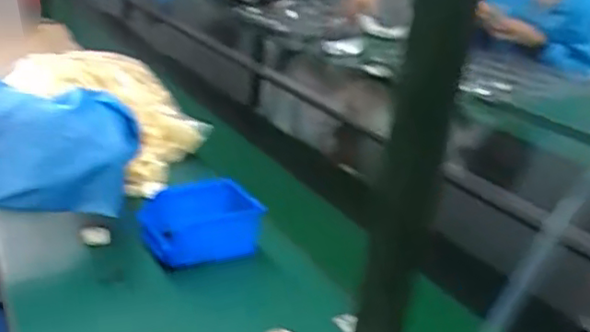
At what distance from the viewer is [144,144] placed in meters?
1.12

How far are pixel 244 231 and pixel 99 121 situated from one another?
0.24 meters

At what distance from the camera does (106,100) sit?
2.868ft

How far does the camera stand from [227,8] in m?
2.69

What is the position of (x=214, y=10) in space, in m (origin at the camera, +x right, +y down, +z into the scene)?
(-0.348, -0.666, 2.777)

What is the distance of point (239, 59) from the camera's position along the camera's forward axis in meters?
2.11

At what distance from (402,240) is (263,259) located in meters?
0.20

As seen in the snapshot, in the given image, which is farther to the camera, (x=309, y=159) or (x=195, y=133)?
(x=309, y=159)

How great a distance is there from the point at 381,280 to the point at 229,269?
0.20 m

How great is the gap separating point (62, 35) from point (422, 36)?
5.314 ft

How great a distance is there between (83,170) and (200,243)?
0.18 m

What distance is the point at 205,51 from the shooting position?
2.29 m

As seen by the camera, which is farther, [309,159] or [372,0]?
[372,0]

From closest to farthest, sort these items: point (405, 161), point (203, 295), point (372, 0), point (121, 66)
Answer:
point (405, 161)
point (203, 295)
point (121, 66)
point (372, 0)

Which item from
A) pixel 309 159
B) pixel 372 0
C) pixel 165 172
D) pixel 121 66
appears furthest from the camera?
pixel 372 0

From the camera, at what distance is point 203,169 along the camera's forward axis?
1129 mm

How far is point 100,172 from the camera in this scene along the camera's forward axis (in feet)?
2.57

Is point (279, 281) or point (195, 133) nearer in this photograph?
point (279, 281)

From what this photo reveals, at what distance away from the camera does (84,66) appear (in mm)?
1206

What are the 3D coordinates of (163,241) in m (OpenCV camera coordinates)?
(-0.167, 0.096, 0.793)

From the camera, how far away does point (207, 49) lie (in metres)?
2.27

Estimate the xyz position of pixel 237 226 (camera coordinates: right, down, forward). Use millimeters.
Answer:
(-75, 80, 830)

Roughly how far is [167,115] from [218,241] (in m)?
0.38
